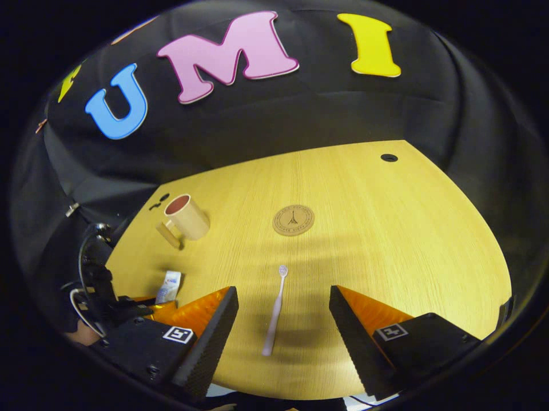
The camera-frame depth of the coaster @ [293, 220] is 38.9 centimeters.
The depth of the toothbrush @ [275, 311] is 23.9 centimeters.
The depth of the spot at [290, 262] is 30.9 centimeters.
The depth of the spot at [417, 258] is 23.5 centimeters.
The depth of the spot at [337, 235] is 32.8 centimeters.
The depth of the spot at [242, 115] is 49.1 centimeters.
